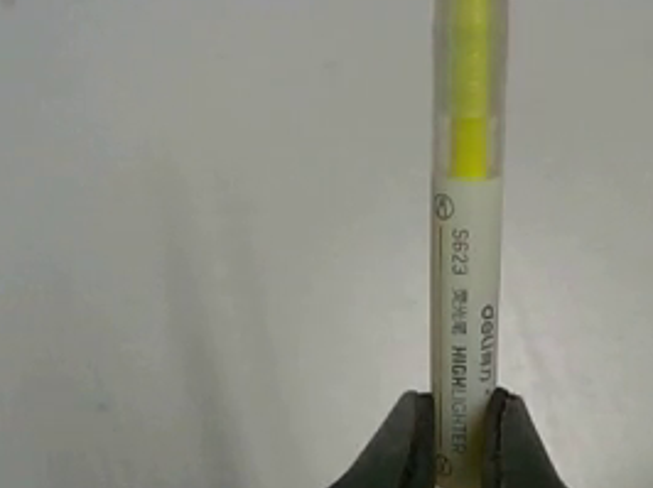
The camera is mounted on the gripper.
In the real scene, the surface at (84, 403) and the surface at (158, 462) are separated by 0.041 m, point to point.
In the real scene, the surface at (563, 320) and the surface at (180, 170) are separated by 0.191 m, point to point.
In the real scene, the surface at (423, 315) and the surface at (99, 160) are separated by 0.165 m, point to point.
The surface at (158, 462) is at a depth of 0.432 m.
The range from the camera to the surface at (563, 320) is 0.441 m.
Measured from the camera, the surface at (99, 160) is 0.472 m away.
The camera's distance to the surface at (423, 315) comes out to 0.445 m.
